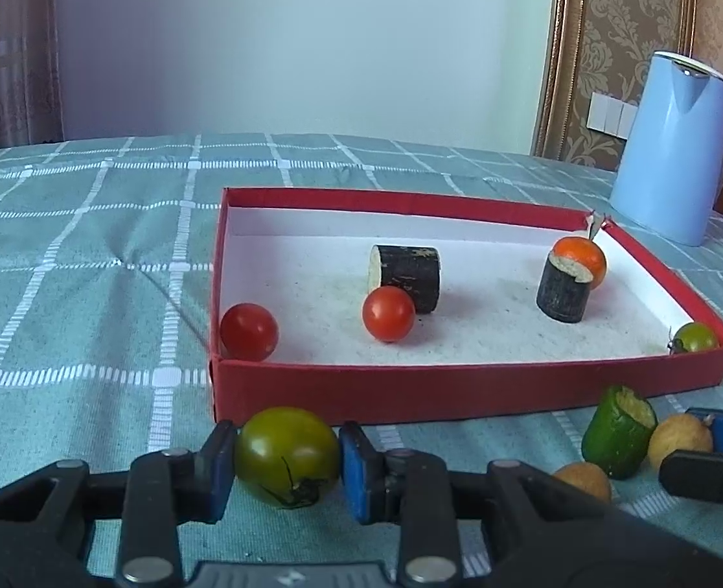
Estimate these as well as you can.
Camera-to-spot at 83,339 range? Give it in mm. Roughly is fine. Use a full sentence. Along the camera's viewing axis, the spot at 83,339 is 203 millimetres out.
Which is more close to camera, the spot at 58,182 or the spot at 140,76? Use a full sentence. Between the spot at 58,182 and the spot at 140,76, the lens is nearest to the spot at 58,182.
What's the length of the vector from the spot at 482,133 to the spot at 58,182? Give it in mm. Roughly is fine. Use a full sentence. The spot at 482,133 and the spot at 58,182 sit about 994 millimetres from each other.
Is the spot at 482,133 out past 2000 millimetres from the camera? (Y/N) N
If I'm looking through this camera, how far away is the spot at 105,71? Give it in mm. Roughly is fine. Use a full sentence. The spot at 105,71 lies at roughly 1011 millimetres from the camera.
Compared with the spot at 129,404, is the spot at 282,227 farther from the camera? (Y/N) Y
How far do you reckon the spot at 105,71 is from the spot at 282,227? Give it in mm. Roughly is fine. Use a full sentence. The spot at 105,71 and the spot at 282,227 sit about 1043 millimetres from each other.
Length of the straight line joining the spot at 140,76 and the spot at 83,339? Give it in mm. Roughly is fine. Use a full sentence. The distance of the spot at 140,76 from the spot at 83,339 is about 1085 millimetres.
